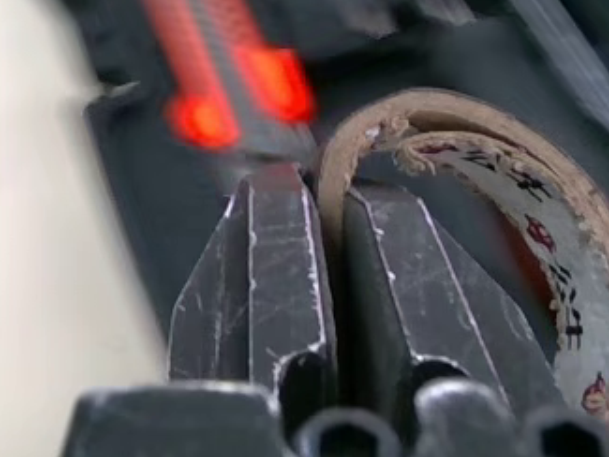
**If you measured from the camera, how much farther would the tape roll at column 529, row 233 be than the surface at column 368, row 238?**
Approximately 36 mm.

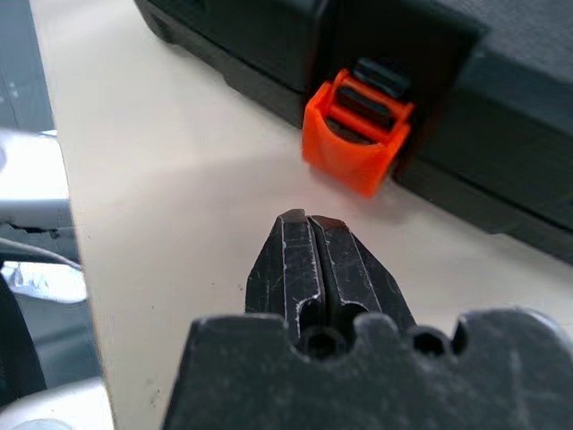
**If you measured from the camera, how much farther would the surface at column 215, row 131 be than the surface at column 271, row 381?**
Approximately 99 mm.

